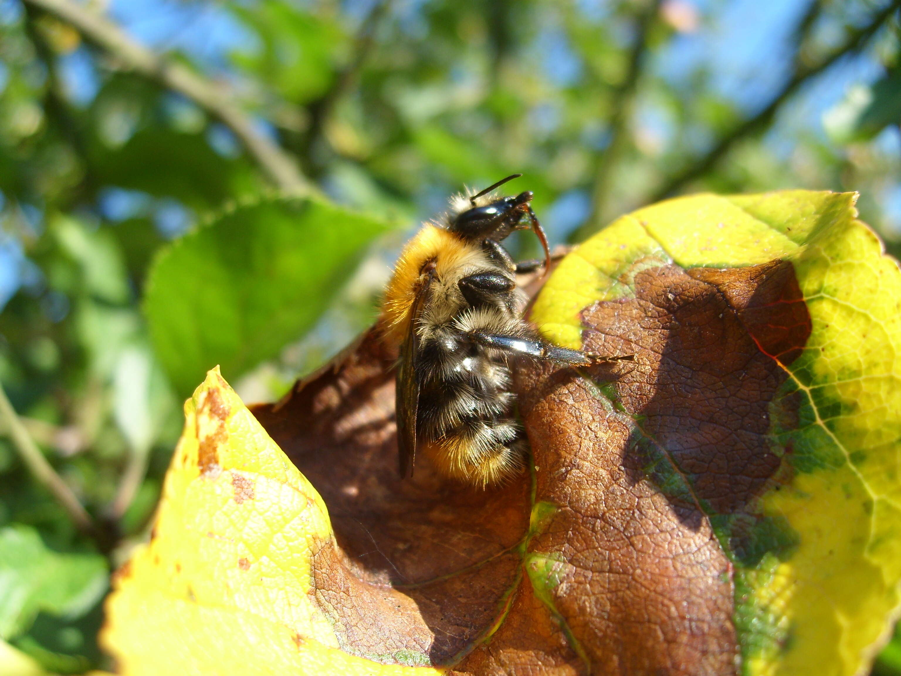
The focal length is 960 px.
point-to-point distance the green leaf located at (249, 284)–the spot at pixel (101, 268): 3.4 cm
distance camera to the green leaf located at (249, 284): 7.4 cm
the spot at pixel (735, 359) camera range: 5.1 cm
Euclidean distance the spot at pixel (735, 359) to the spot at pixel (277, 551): 2.6 cm
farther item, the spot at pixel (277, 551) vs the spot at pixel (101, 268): the spot at pixel (101, 268)
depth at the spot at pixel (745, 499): 4.8 cm
